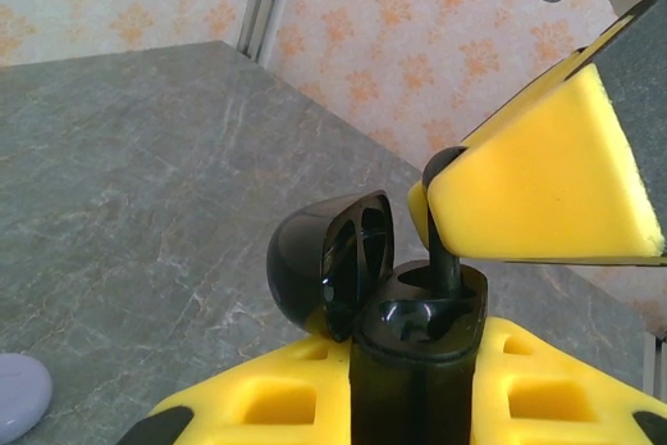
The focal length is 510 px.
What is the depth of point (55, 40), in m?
0.545
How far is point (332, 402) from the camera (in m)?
0.064
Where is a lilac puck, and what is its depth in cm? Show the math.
Position in the image: (23, 377)
Endpoints: (26, 357), (26, 431)
Apparent size = 431 - 357 = 74 px
True size ≈ 3.9 cm
Distance from the camera = focal length · true size / apparent size = 510 · 3.9 / 74 = 26.9 cm
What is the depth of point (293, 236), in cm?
8.0
